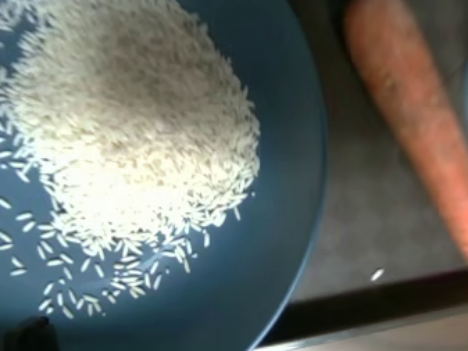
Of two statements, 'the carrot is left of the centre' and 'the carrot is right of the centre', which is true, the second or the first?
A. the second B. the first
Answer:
A. the second
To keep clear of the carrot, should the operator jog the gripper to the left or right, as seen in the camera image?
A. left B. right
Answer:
A. left
